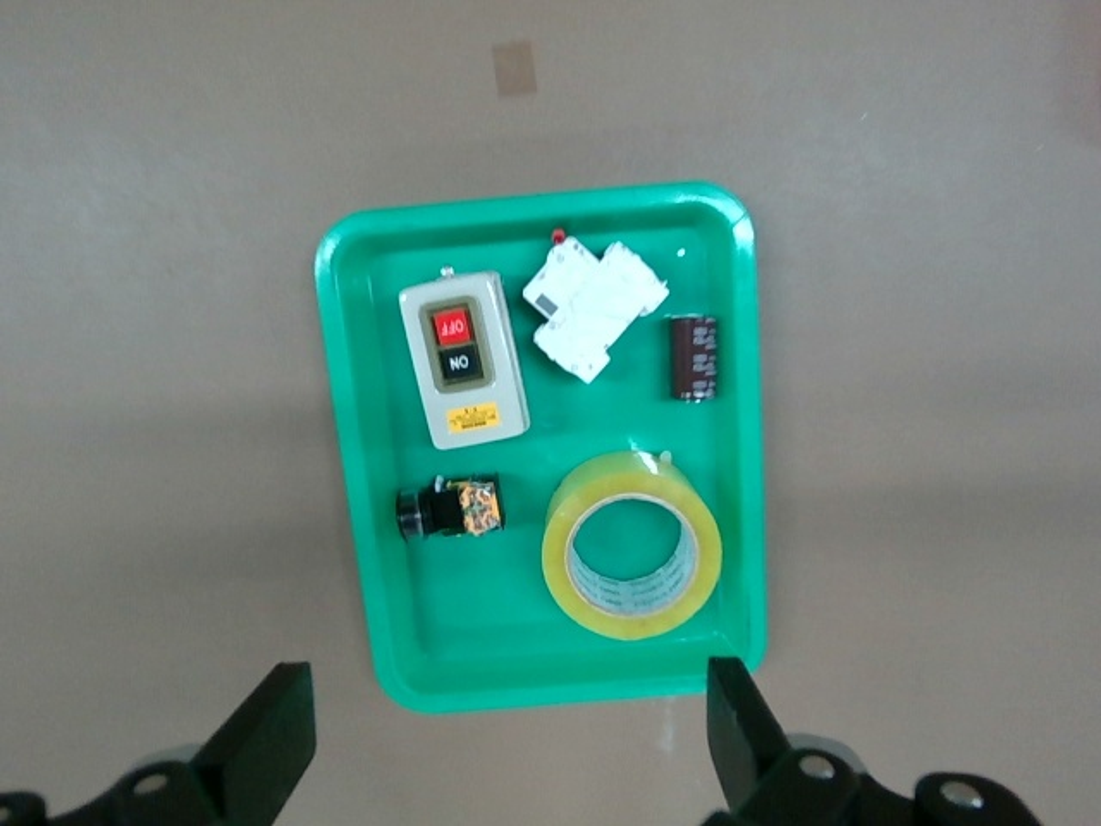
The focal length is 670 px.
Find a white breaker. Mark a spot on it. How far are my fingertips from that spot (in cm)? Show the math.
Where the fingertips would meet: at (514, 672), depth: about 16.4 cm
White breaker: at (590, 296), depth: about 39.2 cm
Ahead = object depth - fingertip depth = 39.2 - 16.4 = 22.8 cm
Right of the fingertips: about 3.1 cm
Down from the fingertips: about -13.5 cm
Distance = sqrt(ahead^2 + right^2 + down^2) = sqrt(22.8^2 + 3.1^2 + (-13.5)^2) = 26.7 cm
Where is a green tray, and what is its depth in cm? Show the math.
Pixel: (472, 635)
Opposite edges: (529, 197), (571, 701)
Apparent size = sqrt((571 - 529)^2 + (701 - 197)^2) = 506 px
True size: about 33.3 cm
Distance = focal length * true size / apparent size = 670 * 33.3 / 506 = 44.1 cm
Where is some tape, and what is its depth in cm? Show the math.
Pixel: (647, 606)
Opposite edges: (574, 469), (678, 625)
Apparent size = sqrt((678 - 574)^2 + (625 - 469)^2) = 187 px
True size: about 11.7 cm
Distance = focal length * true size / apparent size = 670 * 11.7 / 187 = 41.9 cm
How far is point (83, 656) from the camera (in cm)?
47.9
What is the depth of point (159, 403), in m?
0.441
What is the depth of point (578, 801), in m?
0.502
